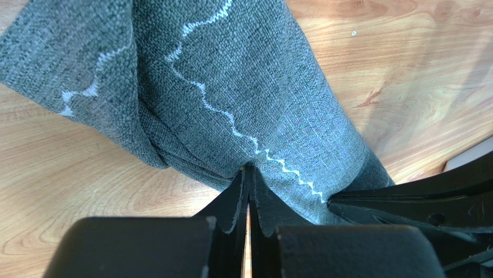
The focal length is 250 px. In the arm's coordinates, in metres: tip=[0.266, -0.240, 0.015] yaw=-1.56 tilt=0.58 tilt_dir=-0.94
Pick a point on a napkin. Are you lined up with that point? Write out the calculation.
Napkin: at (260, 75)
Spot straight below the gripper: (241, 164)
Error right in the picture ≈ 0.007 m
Error up in the picture ≈ 0.058 m
Picture right, in the arm's axes = (cos(yaw), sin(yaw)) = (cos(-1.56), sin(-1.56)) = (0.011, -1.000)
Picture up, in the arm's axes = (-sin(yaw), cos(yaw)) = (1.000, 0.011)
Move = error right × picture right + error up × picture up = 0.007 × (0.011, -1.000) + 0.058 × (1.000, 0.011) = (0.058, -0.006) m
Target = tip + move = (0.266, -0.240) + (0.058, -0.006) = (0.324, -0.246) m
Length of the move = √(0.058² + (-0.006)²) = 0.058 m
Lined up (within 0.02 m)? 0.058 ≥ 0.02, so no
